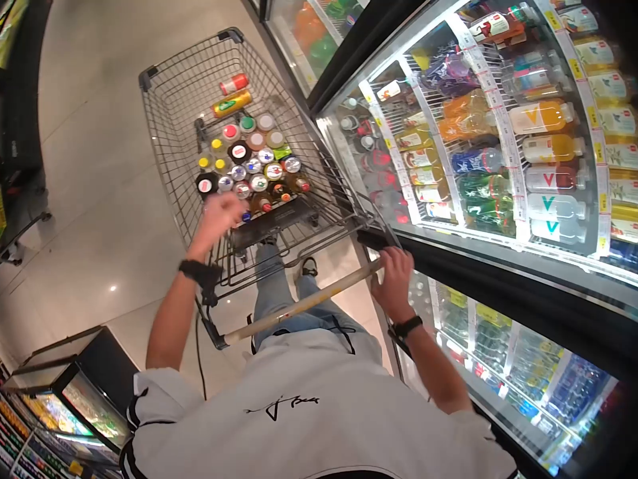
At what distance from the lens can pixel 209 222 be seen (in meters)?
0.42

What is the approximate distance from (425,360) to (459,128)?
1.962 ft

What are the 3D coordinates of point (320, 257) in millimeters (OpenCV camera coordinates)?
(11, 107, 1461)

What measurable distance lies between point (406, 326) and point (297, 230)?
93.1cm

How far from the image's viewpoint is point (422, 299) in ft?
4.09

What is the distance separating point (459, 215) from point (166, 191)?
2.866ft

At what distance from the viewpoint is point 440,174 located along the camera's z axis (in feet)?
2.56

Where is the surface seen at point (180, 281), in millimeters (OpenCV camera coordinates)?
(-242, 77, 378)

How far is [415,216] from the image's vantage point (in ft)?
3.19

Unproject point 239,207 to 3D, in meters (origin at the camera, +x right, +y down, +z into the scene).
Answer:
(-0.158, -0.064, 0.467)

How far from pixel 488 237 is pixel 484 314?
362mm

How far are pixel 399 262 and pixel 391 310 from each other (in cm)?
10.8

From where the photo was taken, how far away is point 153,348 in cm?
31.0

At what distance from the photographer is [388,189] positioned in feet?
3.56

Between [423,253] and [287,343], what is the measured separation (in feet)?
1.69

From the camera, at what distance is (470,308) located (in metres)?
0.82

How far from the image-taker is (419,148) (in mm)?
791

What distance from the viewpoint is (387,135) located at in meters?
0.86
